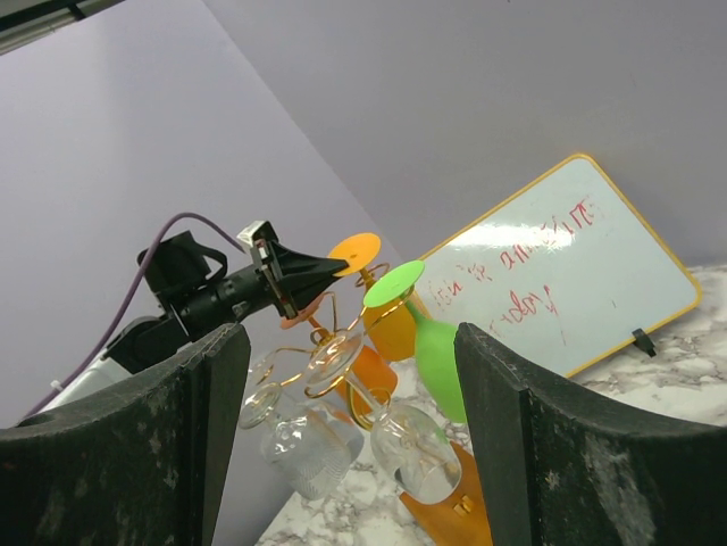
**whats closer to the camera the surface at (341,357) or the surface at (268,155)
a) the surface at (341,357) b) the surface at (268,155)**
a

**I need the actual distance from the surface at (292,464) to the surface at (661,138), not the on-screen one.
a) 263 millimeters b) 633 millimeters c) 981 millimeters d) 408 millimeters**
b

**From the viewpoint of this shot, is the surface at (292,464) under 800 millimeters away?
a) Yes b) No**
a

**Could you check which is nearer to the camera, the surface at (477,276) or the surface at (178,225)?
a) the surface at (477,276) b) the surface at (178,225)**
a

